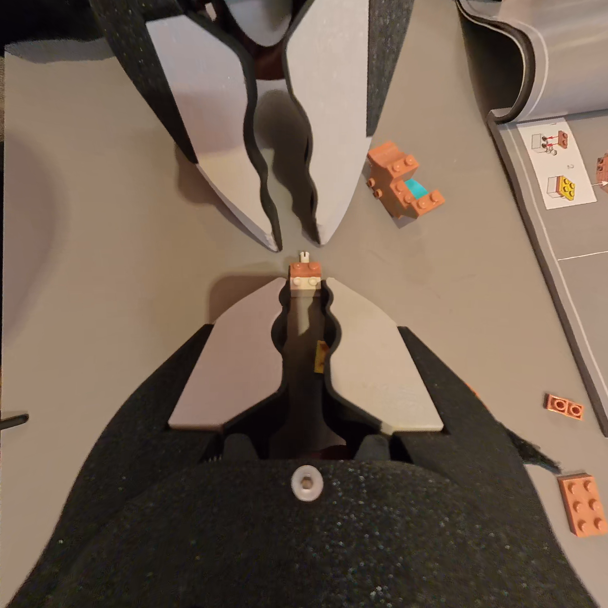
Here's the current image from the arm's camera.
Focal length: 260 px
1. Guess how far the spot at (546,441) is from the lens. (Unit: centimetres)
about 13.5 centimetres
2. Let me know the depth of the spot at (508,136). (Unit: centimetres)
about 16.1 centimetres
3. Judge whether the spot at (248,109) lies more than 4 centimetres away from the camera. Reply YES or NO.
YES
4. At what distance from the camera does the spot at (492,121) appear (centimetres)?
about 16.5 centimetres
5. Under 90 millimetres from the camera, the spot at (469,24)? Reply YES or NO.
NO
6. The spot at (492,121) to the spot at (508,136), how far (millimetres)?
about 14 millimetres
